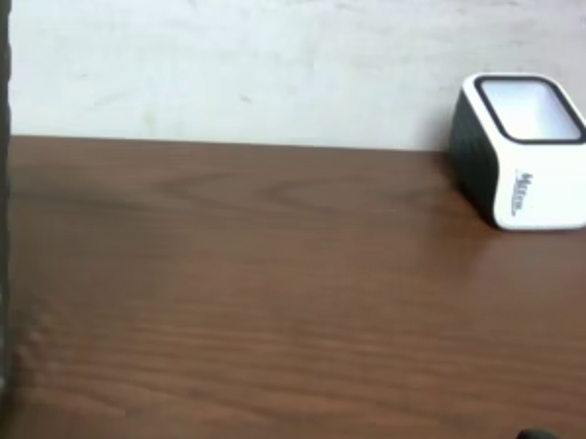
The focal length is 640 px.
How far back from the lens is the spot at [349, 242]? Tell me briefly.
Looks like 479 mm.

what is distance between the spot at [91, 330] and the spot at [100, 359]
Tell me briefly.
Just about 27 mm.

Which object has the greater depth, the spot at [220, 242] or the spot at [100, 359]? Tell me briefly.
The spot at [220, 242], by depth.

distance camera the spot at [165, 95]
Tell me briefly.
587 mm or so.

Which is the far one, the spot at [91, 330] or the spot at [341, 277]? Tell me briefly.
Looks like the spot at [341, 277].

If I'm looking through this camera, how far away is the spot at [379, 206]? Answer in a sentence.
The depth is 530 mm.

Straight-line distance, the spot at [220, 242] to the spot at [165, 95]? Tell me briefly.
Around 195 mm.

